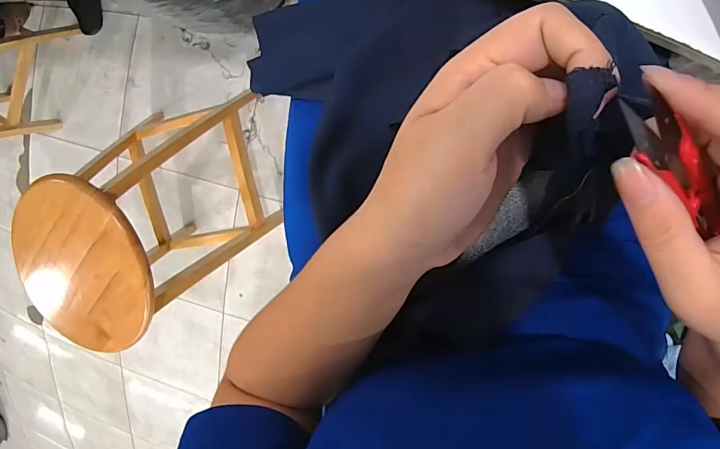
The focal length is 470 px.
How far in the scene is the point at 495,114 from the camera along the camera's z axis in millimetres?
140

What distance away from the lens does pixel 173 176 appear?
3.785 ft

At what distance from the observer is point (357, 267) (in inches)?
8.02

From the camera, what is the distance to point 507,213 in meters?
0.257

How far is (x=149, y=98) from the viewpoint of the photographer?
3.572 feet

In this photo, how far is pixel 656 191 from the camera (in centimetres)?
13.5

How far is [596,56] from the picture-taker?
0.133 metres

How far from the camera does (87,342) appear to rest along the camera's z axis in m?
0.618
